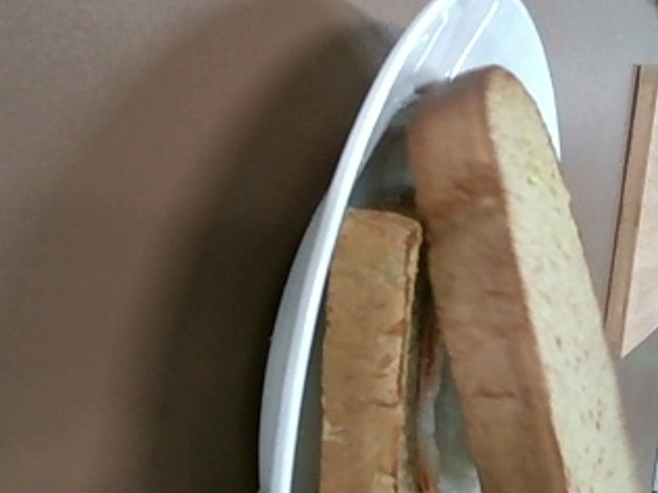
Input: Is the top slice at (x=521, y=358) farther from the camera than point (x=13, y=433), or is it the other way around?
Output: The top slice at (x=521, y=358).
Input: What's the z-distance of point (x=119, y=475) from the camera, in mm?
Output: 152 mm.
Input: Point (x=519, y=290) or point (x=586, y=86), farther from camera?
Output: Point (x=586, y=86).
Input: What's the camera depth reading for point (x=150, y=206), in mm?
Output: 151 mm.
Input: Which is more close to camera, point (x=55, y=13) or point (x=346, y=296)?
Output: Point (x=55, y=13).
